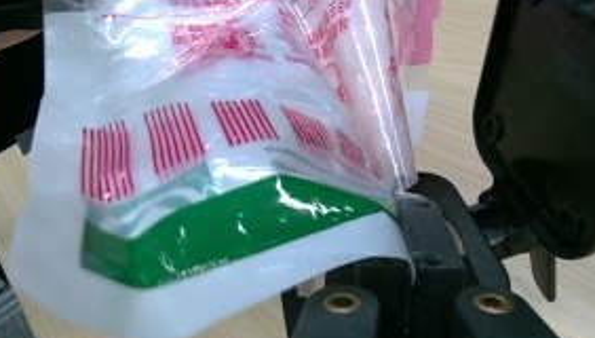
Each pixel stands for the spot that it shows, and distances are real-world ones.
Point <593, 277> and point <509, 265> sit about 0.04 m from each other.
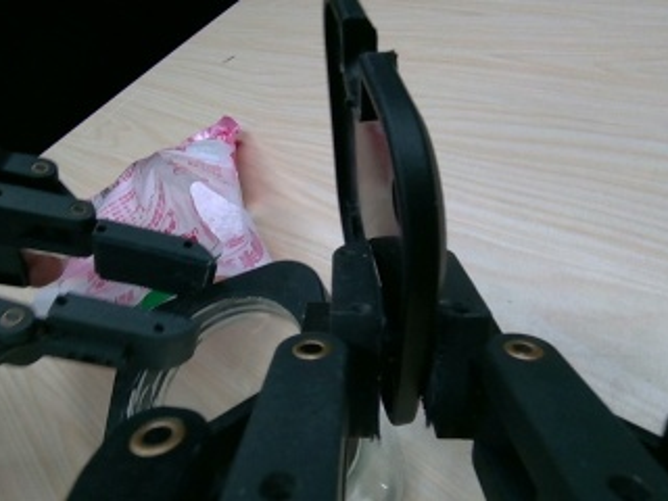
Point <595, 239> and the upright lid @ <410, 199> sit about 0.19 m from each other.
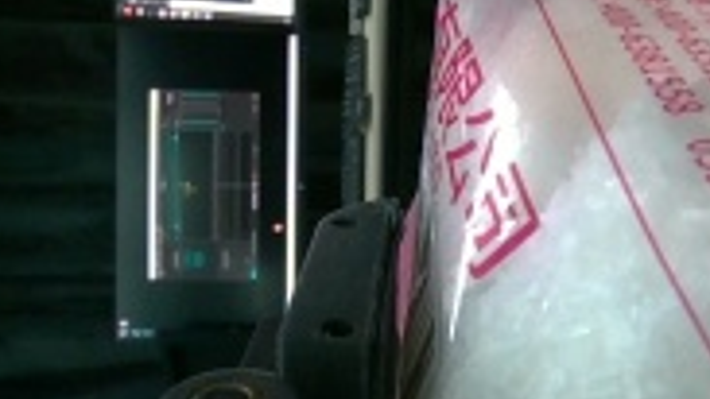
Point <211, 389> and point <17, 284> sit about 2.20 m from each other.
